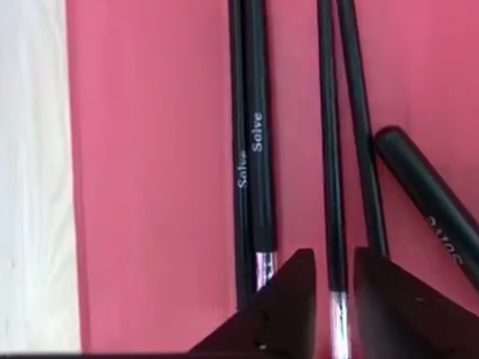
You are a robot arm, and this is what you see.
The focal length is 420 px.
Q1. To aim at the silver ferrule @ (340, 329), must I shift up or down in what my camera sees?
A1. down

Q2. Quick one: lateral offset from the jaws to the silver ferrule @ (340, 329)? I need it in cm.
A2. right by 0.2

